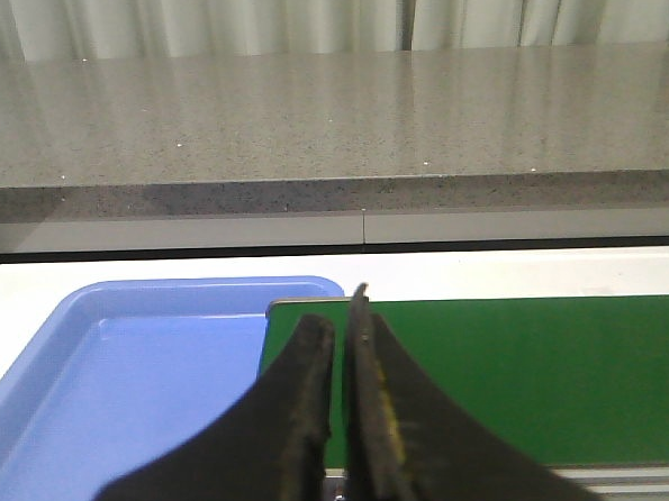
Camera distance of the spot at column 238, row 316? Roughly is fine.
Estimated at 21 in.
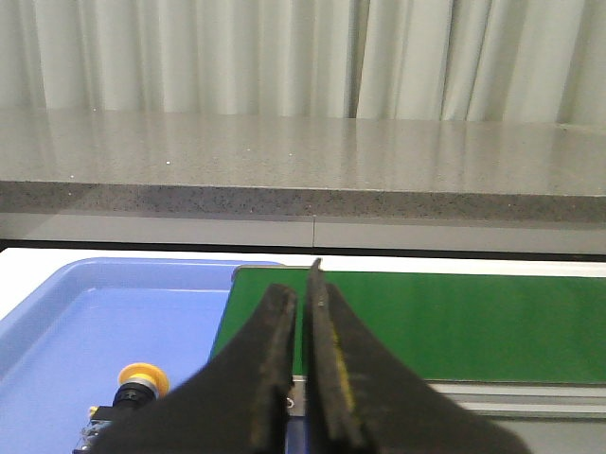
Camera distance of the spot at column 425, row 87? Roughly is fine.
Estimated at 46 in.
